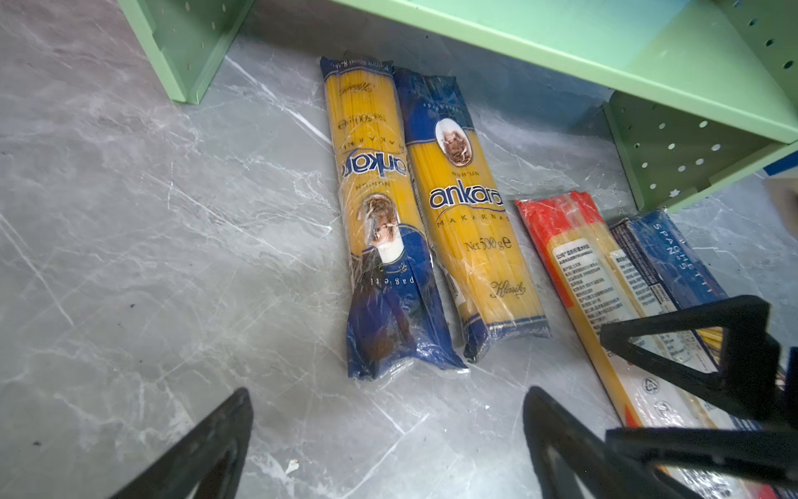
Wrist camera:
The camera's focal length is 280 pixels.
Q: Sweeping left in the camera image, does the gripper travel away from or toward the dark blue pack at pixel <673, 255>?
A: away from
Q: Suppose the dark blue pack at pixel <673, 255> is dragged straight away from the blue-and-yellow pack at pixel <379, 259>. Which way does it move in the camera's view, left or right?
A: right
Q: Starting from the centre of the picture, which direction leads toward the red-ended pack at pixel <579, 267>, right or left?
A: right
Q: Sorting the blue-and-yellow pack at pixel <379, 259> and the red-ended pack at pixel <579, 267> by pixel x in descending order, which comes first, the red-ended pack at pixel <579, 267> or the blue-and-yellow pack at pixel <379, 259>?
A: the red-ended pack
